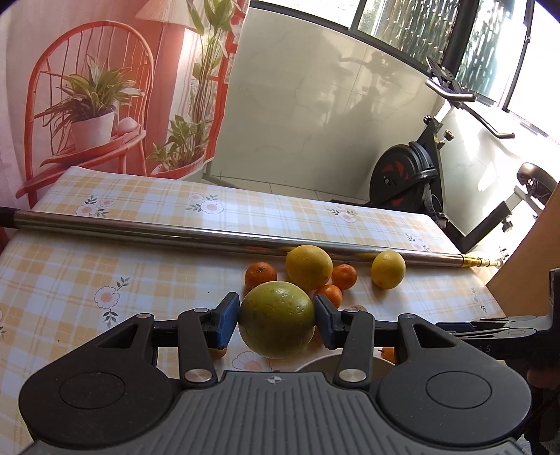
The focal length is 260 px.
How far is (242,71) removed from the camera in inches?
43.37

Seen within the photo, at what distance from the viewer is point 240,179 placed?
1483mm

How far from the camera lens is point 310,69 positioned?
115.5 centimetres

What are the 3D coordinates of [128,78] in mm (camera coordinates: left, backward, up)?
(394, -523, 425)

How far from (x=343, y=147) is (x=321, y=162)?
16.4 centimetres

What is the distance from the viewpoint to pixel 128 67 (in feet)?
1.644

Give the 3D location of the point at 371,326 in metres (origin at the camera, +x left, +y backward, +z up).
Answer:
(-0.035, -0.087, -0.033)

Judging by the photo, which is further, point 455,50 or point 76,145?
point 455,50

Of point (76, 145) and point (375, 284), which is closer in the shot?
point (375, 284)

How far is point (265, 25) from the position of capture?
96.7cm

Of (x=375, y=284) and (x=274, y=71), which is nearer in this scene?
(x=375, y=284)

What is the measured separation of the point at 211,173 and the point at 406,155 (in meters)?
1.069

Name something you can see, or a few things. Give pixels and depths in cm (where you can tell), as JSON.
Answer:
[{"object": "brown board", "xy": [525, 259]}, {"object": "yellow-green round fruit", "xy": [277, 323], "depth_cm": 12.7}, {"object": "exercise bike", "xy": [413, 175], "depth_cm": 113.7}]

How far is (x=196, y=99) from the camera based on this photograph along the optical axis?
87.6 cm

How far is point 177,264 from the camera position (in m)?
0.315

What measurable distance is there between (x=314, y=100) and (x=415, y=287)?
119.9 centimetres

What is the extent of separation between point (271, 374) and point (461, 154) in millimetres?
1570

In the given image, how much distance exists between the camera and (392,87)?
1.272m
